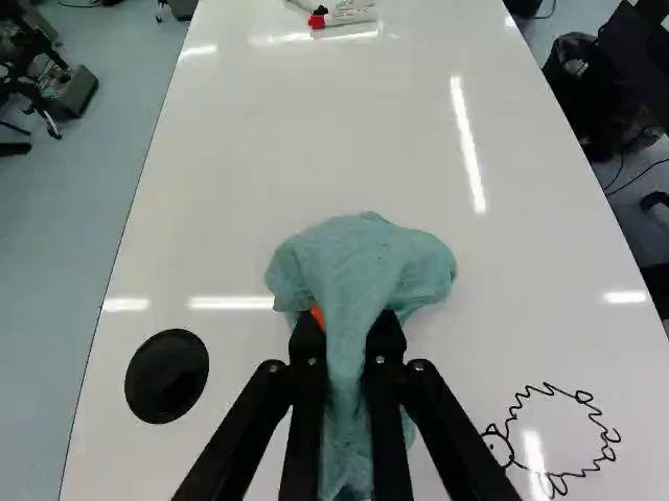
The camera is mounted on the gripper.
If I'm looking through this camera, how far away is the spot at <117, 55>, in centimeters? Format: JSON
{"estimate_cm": 181.7}
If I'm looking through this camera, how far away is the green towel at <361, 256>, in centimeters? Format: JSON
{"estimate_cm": 15.8}
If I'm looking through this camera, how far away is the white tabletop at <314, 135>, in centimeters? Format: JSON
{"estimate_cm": 35.4}
